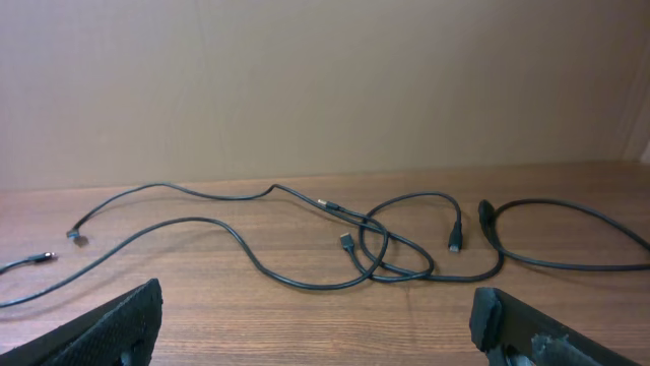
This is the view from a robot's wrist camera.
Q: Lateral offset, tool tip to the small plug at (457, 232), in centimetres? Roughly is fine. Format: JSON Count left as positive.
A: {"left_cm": -17}
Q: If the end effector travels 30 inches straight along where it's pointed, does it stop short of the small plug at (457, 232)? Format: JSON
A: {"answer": false}
